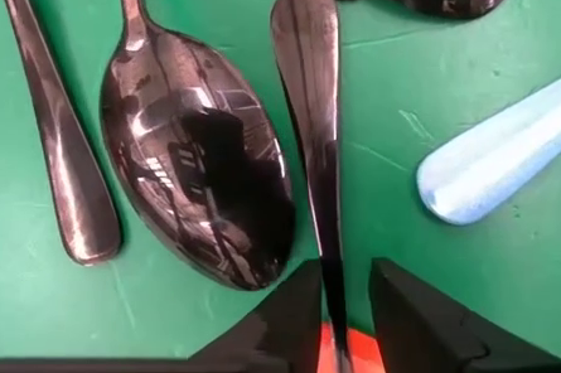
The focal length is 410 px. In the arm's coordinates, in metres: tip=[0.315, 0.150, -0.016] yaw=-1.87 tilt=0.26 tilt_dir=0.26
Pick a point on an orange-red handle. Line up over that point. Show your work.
Orange-red handle: at (371, 368)
Where the gripper would land: (352, 276)
Error right in the picture ≈ 0.005 m
Error up in the picture ≈ -0.019 m
Picture right, in the arm's axes = (cos(yaw), sin(yaw)) = (cos(-1.87), sin(-1.87)) = (-0.295, -0.956)
Picture up, in the arm's axes = (-sin(yaw), cos(yaw)) = (0.956, -0.295)
Move = error right × picture right + error up × picture up = 0.005 × (-0.295, -0.956) + (-0.019) × (0.956, -0.295) = (-0.020, 0.001) m
Goal = tip + move = (0.315, 0.150) + (-0.020, 0.001) = (0.295, 0.151) m
Distance to move = √((-0.020)² + 0.001²) = 0.02002 m
Already lined up (within 0.02 m)? 0.02002 ≥ 0.02, so no
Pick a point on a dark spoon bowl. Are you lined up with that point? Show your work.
Dark spoon bowl: at (197, 168)
Where the gripper would land: (352, 276)
Error right in the picture ≈ -0.029 m
Error up in the picture ≈ 0.030 m
Picture right, in the arm's axes = (cos(yaw), sin(yaw)) = (cos(-1.87), sin(-1.87)) = (-0.295, -0.956)
Picture up, in the arm's axes = (-sin(yaw), cos(yaw)) = (0.956, -0.295)
Move = error right × picture right + error up × picture up = -0.029 × (-0.295, -0.956) + 0.030 × (0.956, -0.295) = (0.037, 0.019) m
Goal = tip + move = (0.315, 0.150) + (0.037, 0.019) = (0.352, 0.169) m
Distance to move = √(0.037² + 0.019²) = 0.042 m
Lined up (within 0.02 m)? 0.042 ≥ 0.02, so no
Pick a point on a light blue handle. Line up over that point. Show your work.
Light blue handle: at (547, 117)
Where the gripper would land: (352, 276)
Error right in the picture ≈ 0.041 m
Error up in the picture ≈ 0.041 m
Picture right, in the arm's axes = (cos(yaw), sin(yaw)) = (cos(-1.87), sin(-1.87)) = (-0.295, -0.956)
Picture up, in the arm's axes = (-sin(yaw), cos(yaw)) = (0.956, -0.295)
Move = error right × picture right + error up × picture up = 0.041 × (-0.295, -0.956) + 0.041 × (0.956, -0.295) = (0.027, -0.051) m
Goal = tip + move = (0.315, 0.150) + (0.027, -0.051) = (0.342, 0.099) m
Distance to move = √(0.027² + (-0.051)²) = 0.058 m
Already lined up (within 0.02 m)? 0.058 ≥ 0.02, so no
